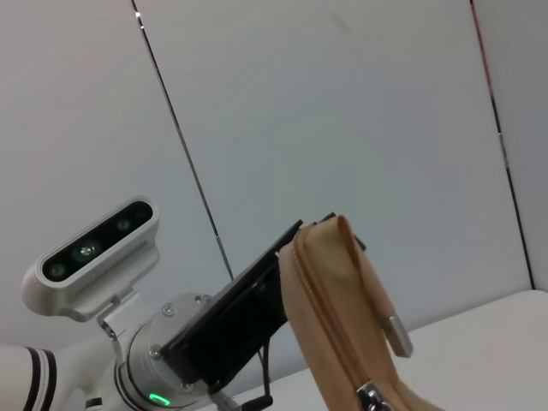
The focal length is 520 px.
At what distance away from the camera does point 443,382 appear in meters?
0.592

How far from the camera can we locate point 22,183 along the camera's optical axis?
24.60 inches

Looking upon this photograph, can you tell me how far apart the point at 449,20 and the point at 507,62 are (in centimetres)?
8.7

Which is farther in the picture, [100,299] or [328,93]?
[328,93]

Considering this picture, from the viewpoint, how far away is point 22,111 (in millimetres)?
606

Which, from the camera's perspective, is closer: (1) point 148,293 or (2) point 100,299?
(2) point 100,299

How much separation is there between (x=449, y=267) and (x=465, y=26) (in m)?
0.314

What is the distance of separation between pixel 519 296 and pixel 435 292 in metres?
0.111

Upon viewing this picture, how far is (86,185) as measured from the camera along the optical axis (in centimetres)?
63.4

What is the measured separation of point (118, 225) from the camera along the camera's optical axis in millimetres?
302

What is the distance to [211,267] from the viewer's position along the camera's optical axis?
0.677 m

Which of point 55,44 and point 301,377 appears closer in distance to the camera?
point 55,44

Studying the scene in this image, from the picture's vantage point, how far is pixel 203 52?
2.013 feet

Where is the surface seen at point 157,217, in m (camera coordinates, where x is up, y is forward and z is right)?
(-0.006, 0.311, -0.073)

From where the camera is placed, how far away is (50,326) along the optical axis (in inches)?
26.55

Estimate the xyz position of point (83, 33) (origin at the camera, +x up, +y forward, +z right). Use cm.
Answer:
(19.6, 59.4, -22.2)

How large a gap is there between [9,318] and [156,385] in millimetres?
477

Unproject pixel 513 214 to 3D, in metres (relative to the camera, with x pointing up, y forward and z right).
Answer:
(-0.011, 0.708, 0.316)

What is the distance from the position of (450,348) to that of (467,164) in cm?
23.6

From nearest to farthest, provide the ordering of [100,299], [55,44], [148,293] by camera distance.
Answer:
[100,299]
[55,44]
[148,293]

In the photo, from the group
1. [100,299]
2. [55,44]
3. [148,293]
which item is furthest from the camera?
[148,293]

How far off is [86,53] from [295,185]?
29.1cm

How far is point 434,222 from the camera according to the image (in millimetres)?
697
